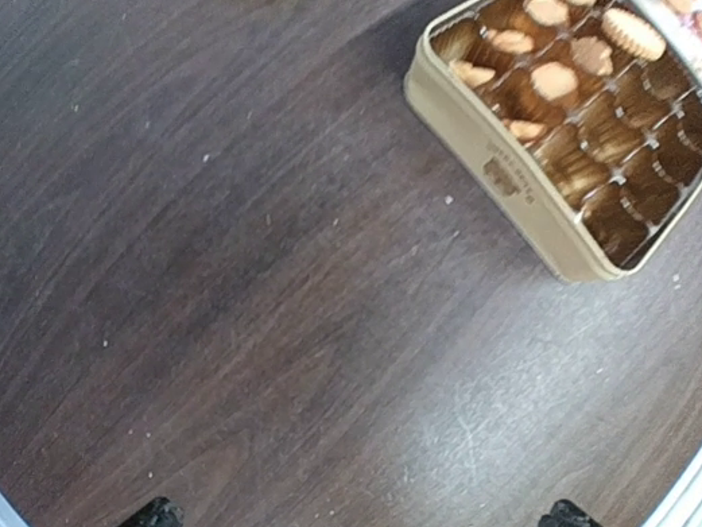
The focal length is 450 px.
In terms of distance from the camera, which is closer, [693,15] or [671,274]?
[671,274]

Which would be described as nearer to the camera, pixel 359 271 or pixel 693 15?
pixel 359 271

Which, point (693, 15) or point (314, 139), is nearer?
point (314, 139)

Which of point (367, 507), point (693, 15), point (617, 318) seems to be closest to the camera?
point (367, 507)

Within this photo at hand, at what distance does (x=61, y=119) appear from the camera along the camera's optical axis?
0.263 meters

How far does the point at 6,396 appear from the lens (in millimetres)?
237

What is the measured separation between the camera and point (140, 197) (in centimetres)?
26.1

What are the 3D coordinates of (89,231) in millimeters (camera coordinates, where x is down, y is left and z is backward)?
(-23, 166, -256)

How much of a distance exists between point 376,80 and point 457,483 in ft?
0.865

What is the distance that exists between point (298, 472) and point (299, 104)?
0.744ft

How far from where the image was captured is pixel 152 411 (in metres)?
0.246

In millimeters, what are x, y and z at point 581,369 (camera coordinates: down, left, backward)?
(69, -154, -270)

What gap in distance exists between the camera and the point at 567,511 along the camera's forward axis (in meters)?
0.079

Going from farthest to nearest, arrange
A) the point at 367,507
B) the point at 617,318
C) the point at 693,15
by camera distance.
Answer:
1. the point at 693,15
2. the point at 617,318
3. the point at 367,507

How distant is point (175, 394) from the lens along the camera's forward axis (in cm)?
24.9

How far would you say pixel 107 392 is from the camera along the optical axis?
0.245 metres

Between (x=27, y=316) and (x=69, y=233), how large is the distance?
0.204ft

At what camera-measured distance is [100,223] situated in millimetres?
257

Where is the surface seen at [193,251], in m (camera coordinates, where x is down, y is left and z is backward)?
(-0.008, 0.094, -0.260)

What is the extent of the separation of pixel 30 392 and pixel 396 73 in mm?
323

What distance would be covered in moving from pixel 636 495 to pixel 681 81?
0.308m

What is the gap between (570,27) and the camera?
10.06 inches

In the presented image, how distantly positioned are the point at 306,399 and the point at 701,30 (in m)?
0.482
